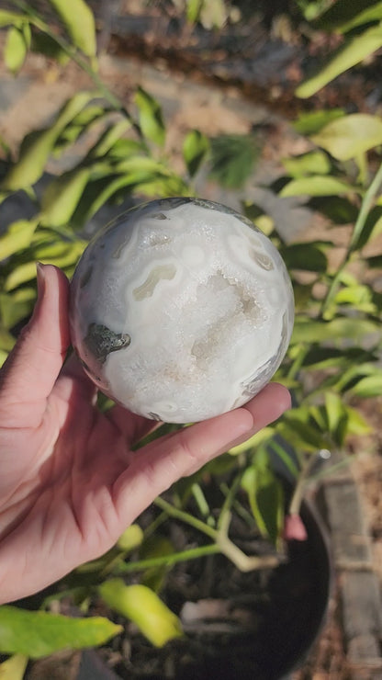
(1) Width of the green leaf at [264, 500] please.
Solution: About 2.8 cm.
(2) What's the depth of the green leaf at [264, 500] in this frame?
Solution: About 71.4 cm.
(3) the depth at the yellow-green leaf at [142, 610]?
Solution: About 64.1 cm.
